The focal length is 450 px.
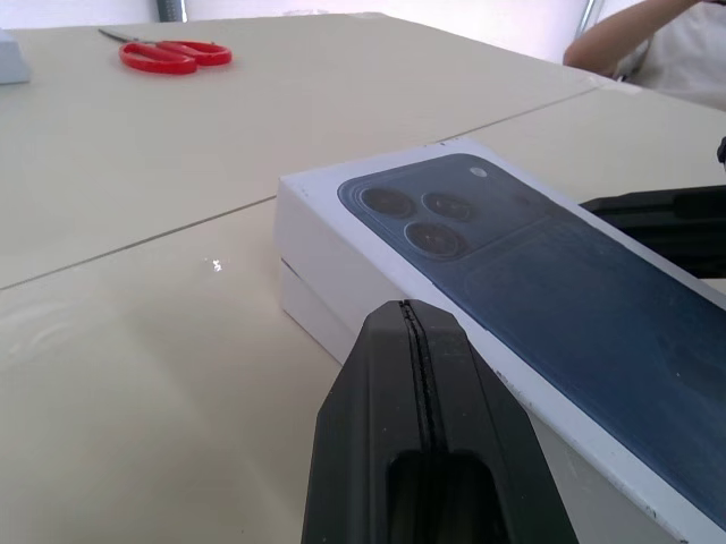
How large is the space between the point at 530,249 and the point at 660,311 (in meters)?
0.04

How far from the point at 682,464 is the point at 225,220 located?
195 millimetres

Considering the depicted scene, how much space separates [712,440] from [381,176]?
0.364ft

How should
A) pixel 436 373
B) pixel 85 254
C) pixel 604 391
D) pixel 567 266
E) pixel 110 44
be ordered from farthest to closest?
pixel 110 44
pixel 85 254
pixel 567 266
pixel 604 391
pixel 436 373

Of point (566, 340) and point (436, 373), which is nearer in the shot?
point (436, 373)

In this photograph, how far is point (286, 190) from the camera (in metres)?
0.14

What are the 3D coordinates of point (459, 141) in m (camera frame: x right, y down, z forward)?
(0.040, -0.056, 0.186)

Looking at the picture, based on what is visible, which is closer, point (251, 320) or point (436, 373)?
point (436, 373)

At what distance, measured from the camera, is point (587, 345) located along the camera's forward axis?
108 mm

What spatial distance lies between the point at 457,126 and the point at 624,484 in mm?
320

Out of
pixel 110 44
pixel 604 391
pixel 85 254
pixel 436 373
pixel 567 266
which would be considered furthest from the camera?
pixel 110 44

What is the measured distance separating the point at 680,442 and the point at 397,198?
0.308 feet

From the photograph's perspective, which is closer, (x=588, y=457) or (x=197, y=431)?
(x=588, y=457)

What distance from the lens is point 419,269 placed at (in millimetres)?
116

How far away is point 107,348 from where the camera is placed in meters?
0.15

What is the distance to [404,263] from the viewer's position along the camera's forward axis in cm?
11.7

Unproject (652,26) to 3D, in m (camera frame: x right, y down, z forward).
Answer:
(0.520, -0.445, 0.790)

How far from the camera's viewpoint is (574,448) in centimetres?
8.7

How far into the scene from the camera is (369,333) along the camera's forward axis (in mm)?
79

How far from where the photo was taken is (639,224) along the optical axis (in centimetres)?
16.8

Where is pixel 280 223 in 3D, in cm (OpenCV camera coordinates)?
(-2.6, -1.6, 14.2)

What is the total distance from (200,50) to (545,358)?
45.7 centimetres

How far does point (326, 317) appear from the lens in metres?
0.14
